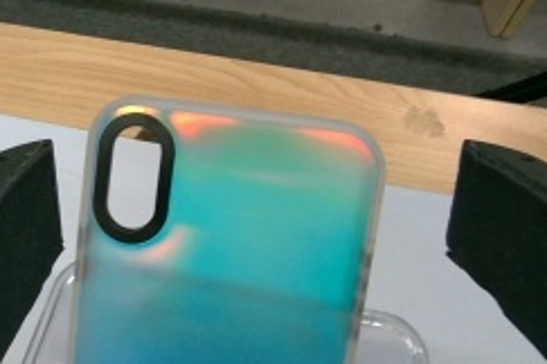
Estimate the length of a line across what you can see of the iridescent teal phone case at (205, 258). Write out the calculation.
True size ~ 7.1 cm
Endpoints: (80, 247), (367, 273)
Size in pixels = sqrt((367 - 80)**2 + (273 - 247)**2) = 288 px
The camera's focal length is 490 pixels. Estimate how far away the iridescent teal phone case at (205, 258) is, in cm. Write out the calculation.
Depth = focal length * true size / size in pixels = 490 * 7.1 / 288 = 12.1 cm
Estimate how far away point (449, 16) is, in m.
1.393
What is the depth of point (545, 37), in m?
1.359
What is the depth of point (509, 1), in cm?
128.6
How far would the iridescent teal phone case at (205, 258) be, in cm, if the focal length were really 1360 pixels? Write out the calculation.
Depth = focal length * true size / size in pixels = 1360 * 7.1 / 288 = 33.5 cm
